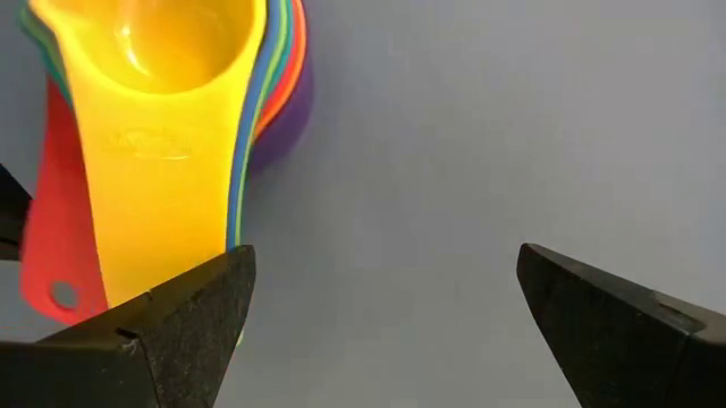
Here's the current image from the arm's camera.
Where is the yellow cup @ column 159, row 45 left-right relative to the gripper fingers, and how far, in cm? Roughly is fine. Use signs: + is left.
6

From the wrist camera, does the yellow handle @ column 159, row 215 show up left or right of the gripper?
left

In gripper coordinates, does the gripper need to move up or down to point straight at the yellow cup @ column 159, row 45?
up

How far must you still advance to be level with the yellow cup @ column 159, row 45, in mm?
13

